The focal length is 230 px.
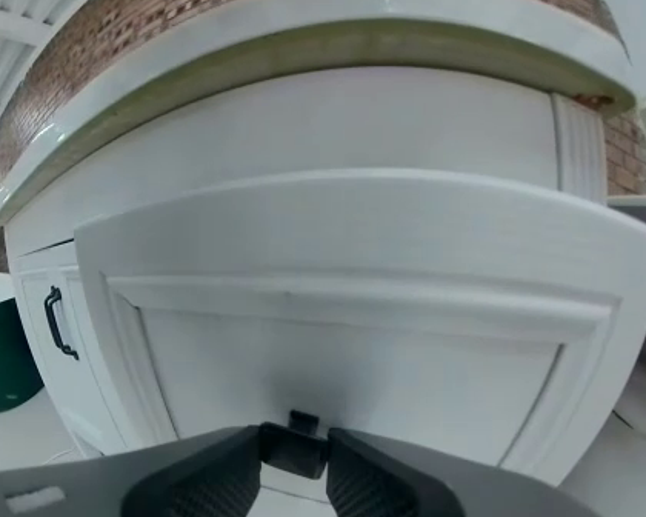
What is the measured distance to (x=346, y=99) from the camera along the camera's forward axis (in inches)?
5.27

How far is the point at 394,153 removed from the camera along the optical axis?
13.3 cm

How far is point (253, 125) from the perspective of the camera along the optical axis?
0.478 ft

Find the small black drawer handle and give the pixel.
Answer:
[297, 451]

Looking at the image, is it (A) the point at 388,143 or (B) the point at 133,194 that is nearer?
(A) the point at 388,143

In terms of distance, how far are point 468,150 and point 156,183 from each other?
0.222 meters

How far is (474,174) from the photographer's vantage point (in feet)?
0.413

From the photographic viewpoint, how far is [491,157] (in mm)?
123

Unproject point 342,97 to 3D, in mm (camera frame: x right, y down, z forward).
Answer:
(13, -98, 134)

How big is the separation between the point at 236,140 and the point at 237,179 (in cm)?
2.7

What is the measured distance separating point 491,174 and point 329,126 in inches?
3.86

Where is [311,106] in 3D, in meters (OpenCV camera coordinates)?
(-0.006, -0.094, 0.138)

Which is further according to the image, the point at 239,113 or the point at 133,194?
the point at 133,194

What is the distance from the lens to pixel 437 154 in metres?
0.129

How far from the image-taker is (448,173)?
0.423ft

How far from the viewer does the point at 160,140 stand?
16.0cm

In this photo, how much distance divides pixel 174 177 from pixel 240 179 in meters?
0.061
